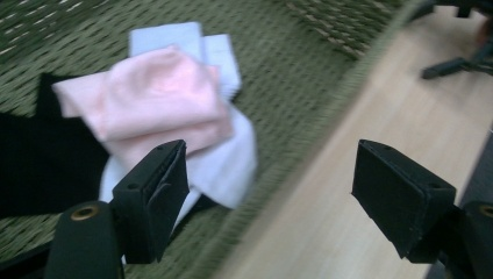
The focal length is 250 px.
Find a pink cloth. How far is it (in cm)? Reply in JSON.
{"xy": [145, 104], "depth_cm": 18.4}
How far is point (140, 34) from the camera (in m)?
0.247
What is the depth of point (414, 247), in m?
0.069
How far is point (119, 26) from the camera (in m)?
0.260
